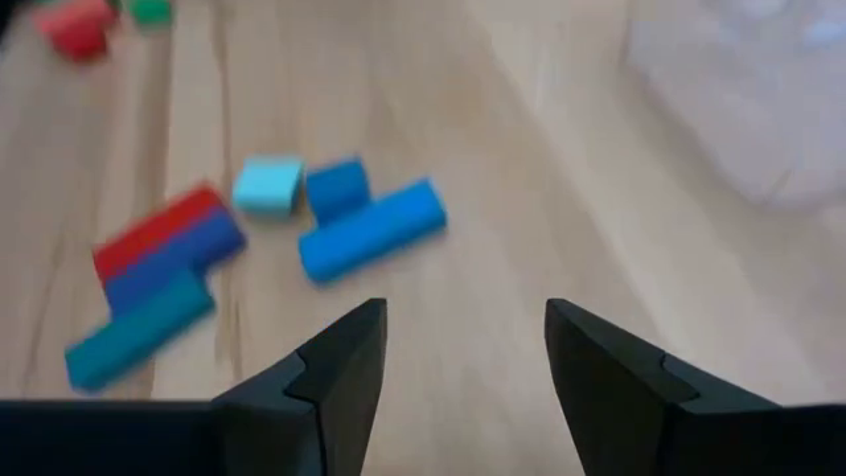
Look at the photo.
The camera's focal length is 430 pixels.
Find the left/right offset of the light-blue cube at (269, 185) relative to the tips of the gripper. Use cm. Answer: left: 9.9 centimetres
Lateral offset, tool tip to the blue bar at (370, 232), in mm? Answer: left: 39 millimetres
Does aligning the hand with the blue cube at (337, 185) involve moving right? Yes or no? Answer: no
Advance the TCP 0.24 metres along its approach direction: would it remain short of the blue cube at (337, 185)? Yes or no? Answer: no
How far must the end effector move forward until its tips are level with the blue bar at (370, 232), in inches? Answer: approximately 4.2 inches
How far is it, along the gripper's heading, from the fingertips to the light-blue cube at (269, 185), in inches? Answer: approximately 5.4 inches
